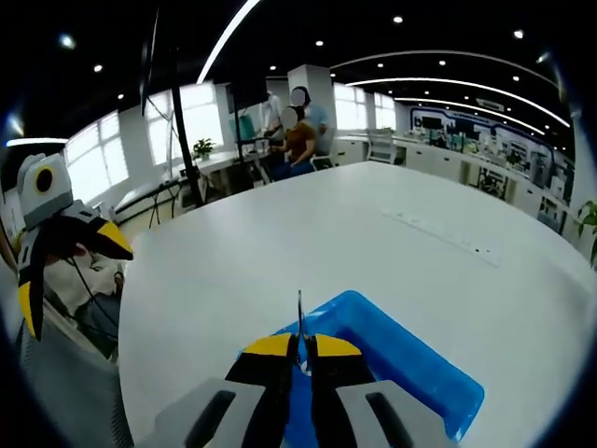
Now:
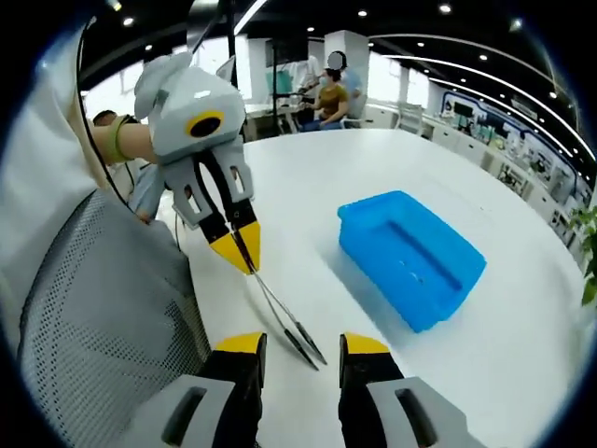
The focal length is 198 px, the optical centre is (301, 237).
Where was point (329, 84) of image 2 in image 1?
[295, 123]
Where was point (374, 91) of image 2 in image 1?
[342, 122]
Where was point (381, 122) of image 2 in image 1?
[352, 154]
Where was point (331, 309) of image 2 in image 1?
out of view
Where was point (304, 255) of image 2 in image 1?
hidden
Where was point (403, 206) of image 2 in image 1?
[360, 313]
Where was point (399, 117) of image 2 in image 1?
[370, 144]
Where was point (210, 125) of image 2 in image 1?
moved
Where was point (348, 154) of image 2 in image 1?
[303, 212]
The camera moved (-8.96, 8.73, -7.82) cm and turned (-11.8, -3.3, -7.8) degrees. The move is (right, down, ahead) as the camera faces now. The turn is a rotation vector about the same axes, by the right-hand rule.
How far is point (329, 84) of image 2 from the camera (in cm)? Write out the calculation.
Match in image 1: (295, 123)
Lens distortion: too large to triangulate
Depth ~ 164.8 cm
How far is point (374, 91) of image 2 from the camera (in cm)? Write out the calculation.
Match in image 1: (342, 122)
Lens distortion: too large to triangulate
Depth ~ 378.2 cm
